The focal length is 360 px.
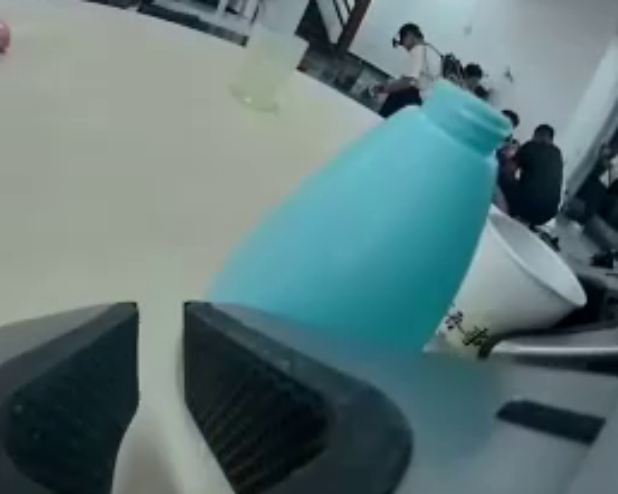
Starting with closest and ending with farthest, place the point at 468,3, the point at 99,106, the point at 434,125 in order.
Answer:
the point at 434,125 < the point at 99,106 < the point at 468,3

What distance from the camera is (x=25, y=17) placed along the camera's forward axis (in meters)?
0.312

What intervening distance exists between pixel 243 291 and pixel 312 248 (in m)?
0.033

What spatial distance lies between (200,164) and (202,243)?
92 mm

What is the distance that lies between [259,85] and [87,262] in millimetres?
353

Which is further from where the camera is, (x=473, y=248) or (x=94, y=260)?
(x=94, y=260)

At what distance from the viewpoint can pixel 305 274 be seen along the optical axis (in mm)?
124

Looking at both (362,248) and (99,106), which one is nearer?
(362,248)

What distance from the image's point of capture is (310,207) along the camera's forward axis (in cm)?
12.4

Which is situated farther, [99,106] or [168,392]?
[99,106]

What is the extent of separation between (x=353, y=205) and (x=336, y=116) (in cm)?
53.1

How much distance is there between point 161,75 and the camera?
1.239 ft

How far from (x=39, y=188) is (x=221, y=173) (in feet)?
0.489

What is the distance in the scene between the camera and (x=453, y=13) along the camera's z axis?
188.41 inches

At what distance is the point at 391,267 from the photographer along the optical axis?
119mm

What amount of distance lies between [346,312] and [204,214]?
14.4 centimetres

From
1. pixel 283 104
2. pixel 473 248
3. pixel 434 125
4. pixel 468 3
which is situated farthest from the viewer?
pixel 468 3

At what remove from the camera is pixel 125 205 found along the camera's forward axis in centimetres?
20.0

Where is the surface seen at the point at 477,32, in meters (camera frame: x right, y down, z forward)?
(2.549, -2.683, 4.648)

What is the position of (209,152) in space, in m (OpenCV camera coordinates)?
(-0.083, -0.080, 0.301)

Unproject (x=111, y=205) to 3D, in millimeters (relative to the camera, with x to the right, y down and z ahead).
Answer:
(-114, -20, 193)

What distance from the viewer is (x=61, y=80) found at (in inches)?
10.02

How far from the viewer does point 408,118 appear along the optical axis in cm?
11.1
